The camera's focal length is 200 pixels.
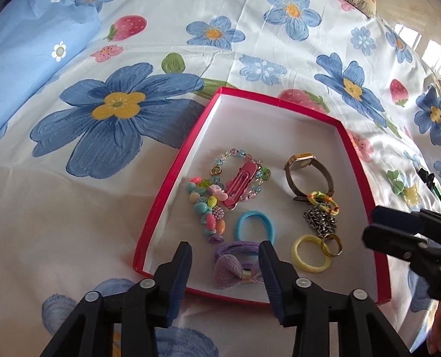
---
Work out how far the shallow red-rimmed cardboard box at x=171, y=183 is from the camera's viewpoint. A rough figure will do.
167 millimeters
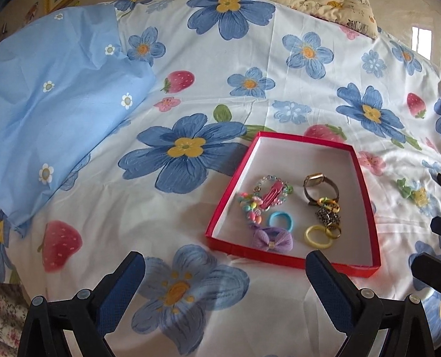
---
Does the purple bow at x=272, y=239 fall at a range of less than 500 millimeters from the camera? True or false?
true
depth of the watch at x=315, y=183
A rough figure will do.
300 millimeters
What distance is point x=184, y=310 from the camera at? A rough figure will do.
157 millimeters
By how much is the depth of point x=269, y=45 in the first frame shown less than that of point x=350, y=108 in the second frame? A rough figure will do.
95 millimeters
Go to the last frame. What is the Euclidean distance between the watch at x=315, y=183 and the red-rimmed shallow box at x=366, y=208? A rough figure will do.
98 millimeters
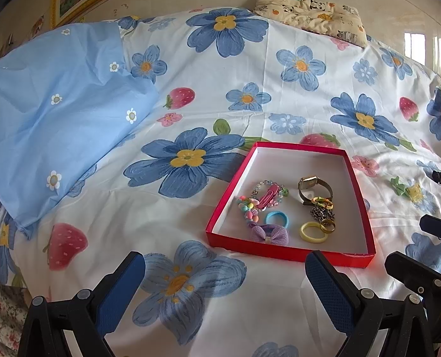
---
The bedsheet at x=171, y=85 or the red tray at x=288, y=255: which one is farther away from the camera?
the bedsheet
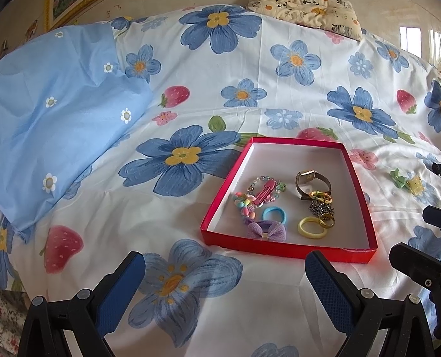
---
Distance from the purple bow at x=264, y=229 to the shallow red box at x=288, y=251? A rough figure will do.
47 millimeters
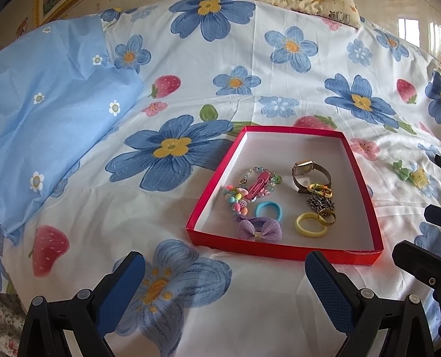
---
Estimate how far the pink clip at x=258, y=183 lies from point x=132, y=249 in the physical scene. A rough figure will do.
192 millimeters
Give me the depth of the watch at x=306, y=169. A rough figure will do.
286 millimeters
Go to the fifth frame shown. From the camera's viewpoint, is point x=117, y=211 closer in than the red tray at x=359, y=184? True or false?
false
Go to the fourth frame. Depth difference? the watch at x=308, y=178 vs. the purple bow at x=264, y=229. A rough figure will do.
79 millimeters
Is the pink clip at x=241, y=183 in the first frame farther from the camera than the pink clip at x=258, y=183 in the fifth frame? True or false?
false
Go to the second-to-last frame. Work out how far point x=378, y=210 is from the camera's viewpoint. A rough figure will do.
228 millimeters
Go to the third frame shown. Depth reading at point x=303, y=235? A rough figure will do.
234 millimeters
